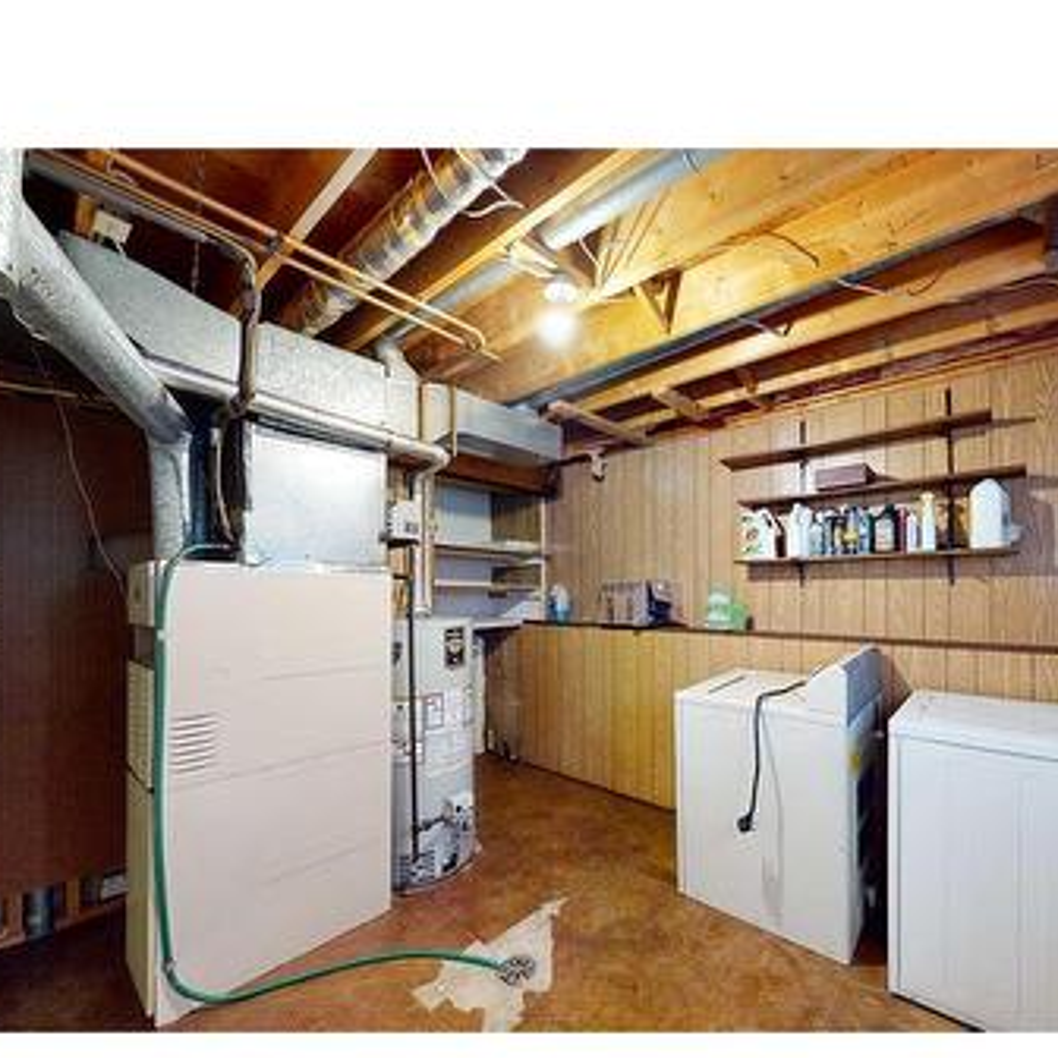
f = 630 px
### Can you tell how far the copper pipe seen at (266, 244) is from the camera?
around 5.6 feet

